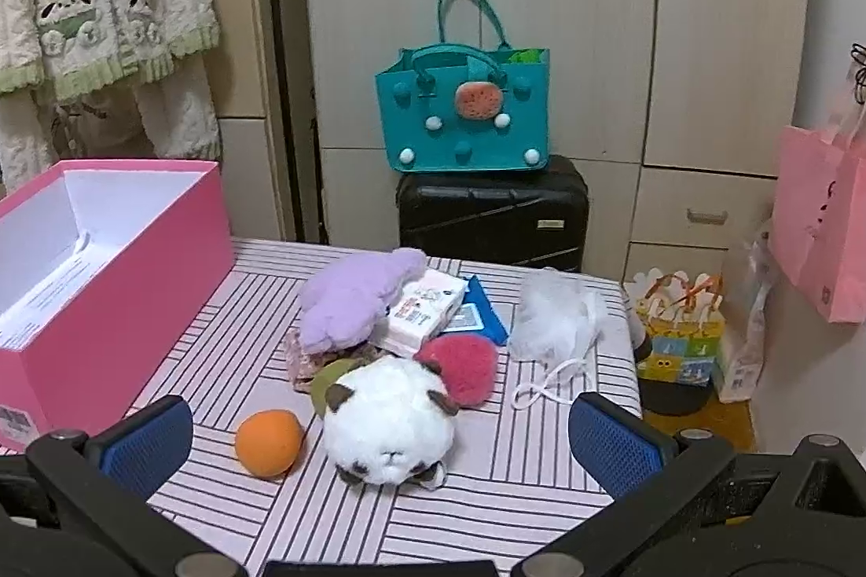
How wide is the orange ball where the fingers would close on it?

44 mm.

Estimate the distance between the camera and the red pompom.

385 mm.

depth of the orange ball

340 mm.

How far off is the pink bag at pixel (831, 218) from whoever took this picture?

722 mm.

